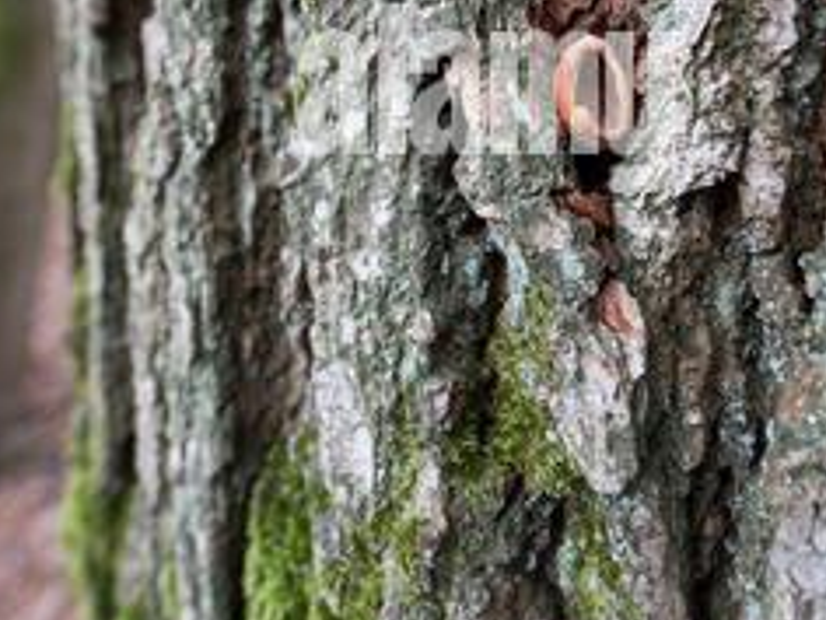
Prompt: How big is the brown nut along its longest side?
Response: 1.9 centimeters

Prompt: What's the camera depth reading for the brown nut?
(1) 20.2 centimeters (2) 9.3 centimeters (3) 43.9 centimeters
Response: (1) 20.2 centimeters

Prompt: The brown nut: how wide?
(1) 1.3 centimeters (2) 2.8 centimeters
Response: (1) 1.3 centimeters

